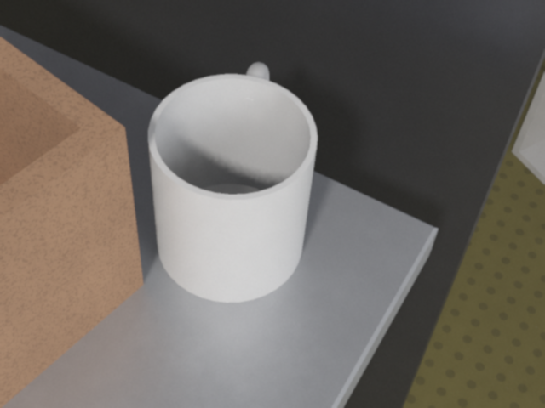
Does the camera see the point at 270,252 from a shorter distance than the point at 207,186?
Yes.

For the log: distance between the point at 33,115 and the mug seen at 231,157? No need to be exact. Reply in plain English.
Best guess: 0.12m.

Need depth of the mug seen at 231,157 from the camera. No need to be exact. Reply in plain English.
Estimated at 0.47m.

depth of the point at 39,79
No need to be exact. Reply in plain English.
0.37m from the camera.

